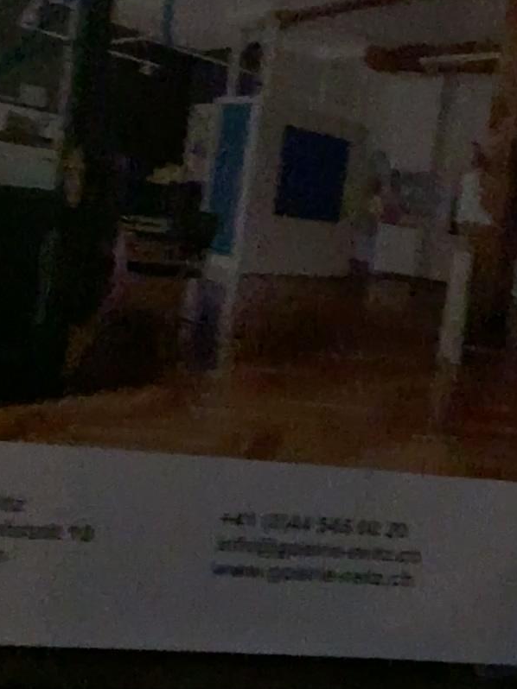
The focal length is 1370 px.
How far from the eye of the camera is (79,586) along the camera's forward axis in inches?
130

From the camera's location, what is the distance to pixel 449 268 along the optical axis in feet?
11.1

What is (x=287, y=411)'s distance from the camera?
3349 mm

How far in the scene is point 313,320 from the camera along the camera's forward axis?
10.9 ft

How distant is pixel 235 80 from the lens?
3.17 meters

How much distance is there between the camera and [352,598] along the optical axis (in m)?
3.47

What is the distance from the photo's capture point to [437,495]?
11.4ft

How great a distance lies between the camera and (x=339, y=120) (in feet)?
10.7

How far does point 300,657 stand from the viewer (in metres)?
3.49
